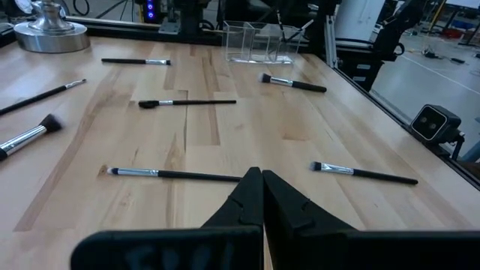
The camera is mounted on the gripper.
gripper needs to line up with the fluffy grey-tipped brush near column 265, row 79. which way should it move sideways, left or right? right
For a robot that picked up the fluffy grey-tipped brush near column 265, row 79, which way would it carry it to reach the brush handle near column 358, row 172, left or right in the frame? right
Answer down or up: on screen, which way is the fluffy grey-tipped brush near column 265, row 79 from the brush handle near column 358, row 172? up
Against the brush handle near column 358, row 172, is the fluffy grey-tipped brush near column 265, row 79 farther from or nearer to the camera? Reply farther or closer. farther
